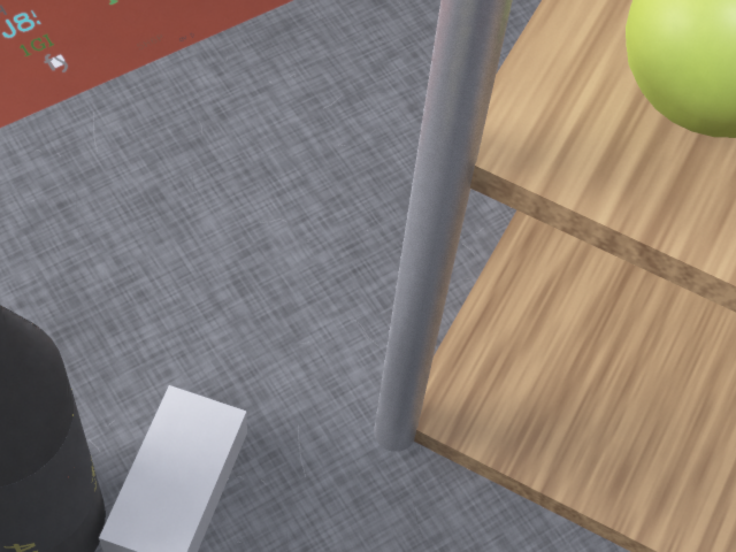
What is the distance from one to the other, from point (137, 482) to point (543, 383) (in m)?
0.191

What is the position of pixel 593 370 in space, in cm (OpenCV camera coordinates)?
(10.6, 4.4, 65.4)

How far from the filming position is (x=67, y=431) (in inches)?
20.16

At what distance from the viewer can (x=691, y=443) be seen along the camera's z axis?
638 mm

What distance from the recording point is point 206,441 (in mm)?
613

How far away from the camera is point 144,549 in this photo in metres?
0.587

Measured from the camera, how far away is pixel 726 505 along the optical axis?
0.624m

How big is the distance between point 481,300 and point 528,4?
0.664 ft

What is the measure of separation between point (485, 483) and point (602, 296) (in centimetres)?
11.0

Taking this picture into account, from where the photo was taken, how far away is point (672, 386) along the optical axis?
652 millimetres

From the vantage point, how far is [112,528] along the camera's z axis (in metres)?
0.591

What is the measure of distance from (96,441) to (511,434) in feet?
0.620

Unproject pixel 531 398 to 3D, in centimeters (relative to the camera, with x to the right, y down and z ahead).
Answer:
(7.6, 5.7, 64.5)

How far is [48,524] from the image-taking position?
0.549 m

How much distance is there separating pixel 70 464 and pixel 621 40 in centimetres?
25.6

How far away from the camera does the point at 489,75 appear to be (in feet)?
1.331

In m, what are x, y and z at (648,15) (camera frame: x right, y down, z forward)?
(0.086, -0.080, 0.430)
